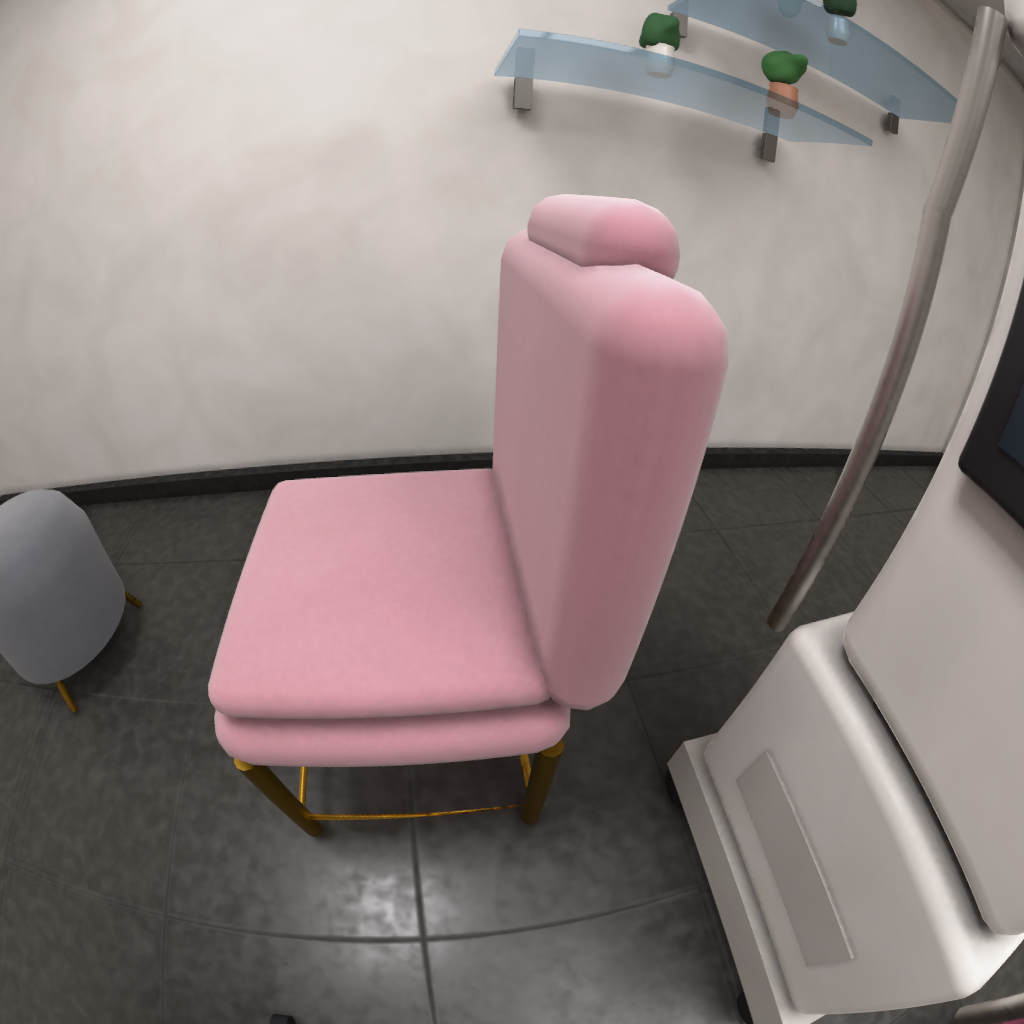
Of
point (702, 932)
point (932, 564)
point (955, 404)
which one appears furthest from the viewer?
point (955, 404)

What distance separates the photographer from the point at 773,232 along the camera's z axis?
5.298 ft

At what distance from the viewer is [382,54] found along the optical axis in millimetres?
1048

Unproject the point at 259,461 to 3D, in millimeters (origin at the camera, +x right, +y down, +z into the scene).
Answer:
(-1110, -222, 1917)

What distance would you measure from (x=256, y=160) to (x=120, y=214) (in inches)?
23.74

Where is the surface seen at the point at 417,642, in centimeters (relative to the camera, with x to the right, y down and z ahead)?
(-12.8, 17.7, 63.1)

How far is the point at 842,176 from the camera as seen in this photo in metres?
1.442

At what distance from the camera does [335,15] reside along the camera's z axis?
91.2 centimetres

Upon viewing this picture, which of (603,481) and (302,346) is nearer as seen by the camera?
(603,481)

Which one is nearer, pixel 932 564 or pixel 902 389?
pixel 932 564

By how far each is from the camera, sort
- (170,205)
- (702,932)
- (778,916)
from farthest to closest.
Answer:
(170,205)
(702,932)
(778,916)

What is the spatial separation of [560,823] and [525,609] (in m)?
0.647

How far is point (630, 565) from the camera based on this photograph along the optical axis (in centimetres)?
43.0

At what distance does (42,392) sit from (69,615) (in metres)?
1.389

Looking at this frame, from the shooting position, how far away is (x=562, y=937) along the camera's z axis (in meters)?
0.734

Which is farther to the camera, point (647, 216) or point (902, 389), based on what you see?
point (902, 389)

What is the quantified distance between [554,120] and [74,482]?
2.708 m

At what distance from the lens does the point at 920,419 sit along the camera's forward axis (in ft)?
7.852

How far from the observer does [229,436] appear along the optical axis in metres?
1.816

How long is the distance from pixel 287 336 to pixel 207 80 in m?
1.085

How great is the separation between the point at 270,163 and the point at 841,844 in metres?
2.246

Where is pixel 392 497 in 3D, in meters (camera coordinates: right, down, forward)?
(-0.225, -0.027, 0.891)

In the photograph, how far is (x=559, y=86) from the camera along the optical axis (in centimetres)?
120.7
